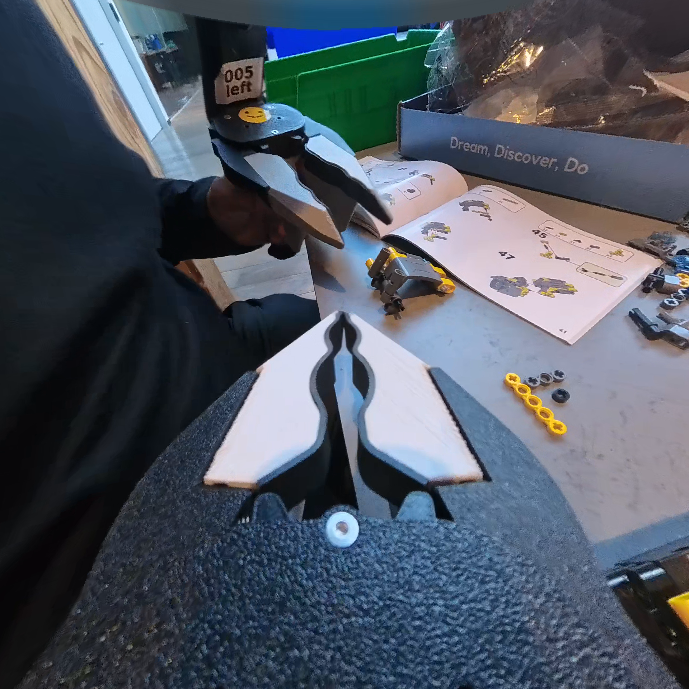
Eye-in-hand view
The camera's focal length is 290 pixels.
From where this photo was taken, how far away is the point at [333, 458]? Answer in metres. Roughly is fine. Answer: roughly 0.16 metres
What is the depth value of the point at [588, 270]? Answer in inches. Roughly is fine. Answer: roughly 9 inches
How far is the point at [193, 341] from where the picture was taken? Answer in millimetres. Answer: roughly 221 millimetres
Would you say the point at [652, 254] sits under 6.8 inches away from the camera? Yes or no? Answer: no
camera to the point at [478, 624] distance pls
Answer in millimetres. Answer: roughly 41 millimetres
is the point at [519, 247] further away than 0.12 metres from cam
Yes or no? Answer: yes
